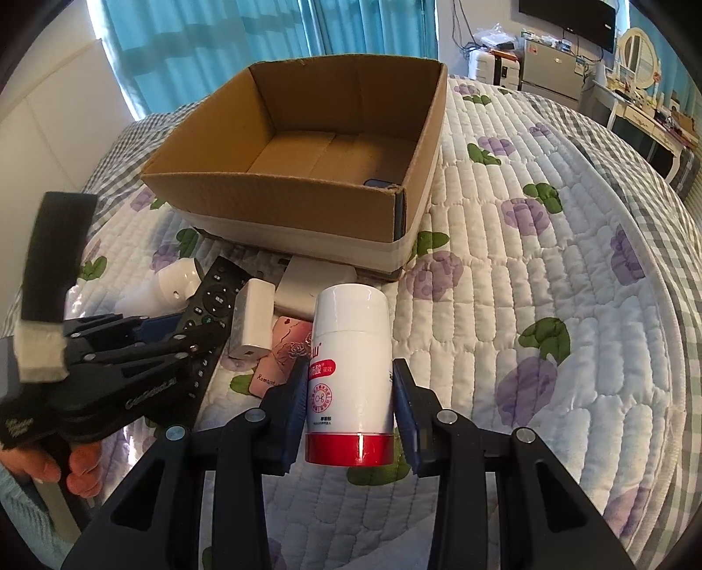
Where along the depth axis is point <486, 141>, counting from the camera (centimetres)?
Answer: Depth: 24.6 cm.
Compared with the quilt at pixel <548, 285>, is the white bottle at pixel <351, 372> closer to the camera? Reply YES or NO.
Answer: YES
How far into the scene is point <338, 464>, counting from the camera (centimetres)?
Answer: About 7.9 cm.
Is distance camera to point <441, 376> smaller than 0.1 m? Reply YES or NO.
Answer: NO
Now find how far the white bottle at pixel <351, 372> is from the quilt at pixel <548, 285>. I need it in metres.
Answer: They're about 0.144 m apart.
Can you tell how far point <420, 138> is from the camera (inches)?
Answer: It's 4.9 in away.
